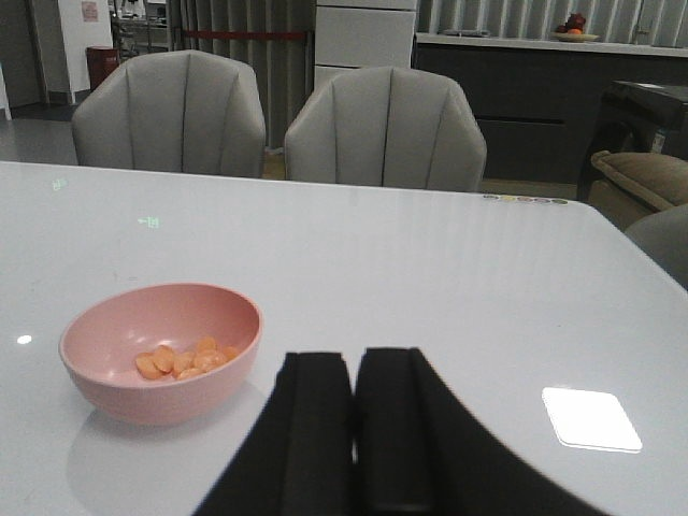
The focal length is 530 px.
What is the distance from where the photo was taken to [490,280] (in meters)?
0.602

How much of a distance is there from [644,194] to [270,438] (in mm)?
1494

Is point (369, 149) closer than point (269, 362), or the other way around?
point (269, 362)

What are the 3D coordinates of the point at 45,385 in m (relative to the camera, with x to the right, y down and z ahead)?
(-0.222, 0.105, 0.401)

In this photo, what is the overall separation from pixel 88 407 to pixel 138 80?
1149mm

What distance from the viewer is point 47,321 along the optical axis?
48.2 centimetres

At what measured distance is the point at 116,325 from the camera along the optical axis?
41.3cm

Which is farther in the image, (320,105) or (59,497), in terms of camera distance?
(320,105)

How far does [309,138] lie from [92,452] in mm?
987

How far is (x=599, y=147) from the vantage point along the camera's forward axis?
6.457 feet

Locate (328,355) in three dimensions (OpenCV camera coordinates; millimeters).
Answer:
(-3, 24, 116)

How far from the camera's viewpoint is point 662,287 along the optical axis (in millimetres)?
608

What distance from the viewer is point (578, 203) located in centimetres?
86.8

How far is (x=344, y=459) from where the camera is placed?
8.3cm

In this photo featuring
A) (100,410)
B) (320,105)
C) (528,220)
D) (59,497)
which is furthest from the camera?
(320,105)

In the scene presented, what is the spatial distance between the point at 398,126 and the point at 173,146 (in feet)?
1.921

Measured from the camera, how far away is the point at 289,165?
1.247 metres

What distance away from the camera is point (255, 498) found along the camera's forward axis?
0.071 meters

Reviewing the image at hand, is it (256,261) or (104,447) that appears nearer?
(104,447)

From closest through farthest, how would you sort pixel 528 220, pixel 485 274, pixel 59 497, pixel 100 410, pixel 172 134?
pixel 59 497 → pixel 100 410 → pixel 485 274 → pixel 528 220 → pixel 172 134

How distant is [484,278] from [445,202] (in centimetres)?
26.3

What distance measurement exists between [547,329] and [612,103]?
70.16 inches

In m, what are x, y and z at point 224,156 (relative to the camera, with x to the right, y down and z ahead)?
(-0.296, -0.225, 1.339)
